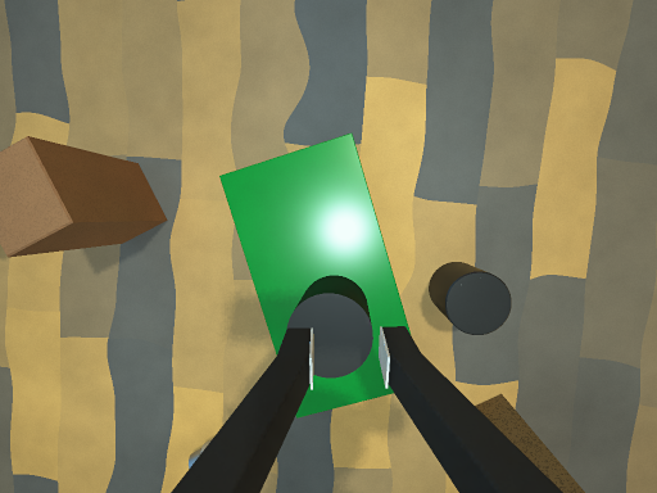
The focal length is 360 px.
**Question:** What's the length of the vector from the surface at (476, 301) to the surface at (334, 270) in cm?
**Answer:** 8

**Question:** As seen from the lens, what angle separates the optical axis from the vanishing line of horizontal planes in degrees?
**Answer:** 84

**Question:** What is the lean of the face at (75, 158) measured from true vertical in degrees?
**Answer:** 0

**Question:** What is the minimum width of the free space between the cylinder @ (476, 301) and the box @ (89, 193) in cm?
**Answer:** 18

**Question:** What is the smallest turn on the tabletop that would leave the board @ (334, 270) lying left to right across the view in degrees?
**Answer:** 73

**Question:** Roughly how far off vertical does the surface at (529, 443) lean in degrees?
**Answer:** 0

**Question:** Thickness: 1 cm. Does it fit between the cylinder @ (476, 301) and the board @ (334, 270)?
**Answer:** Yes.

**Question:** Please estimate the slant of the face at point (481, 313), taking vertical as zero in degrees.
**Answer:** 90

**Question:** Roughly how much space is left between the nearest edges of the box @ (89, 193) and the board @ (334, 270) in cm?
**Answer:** 5

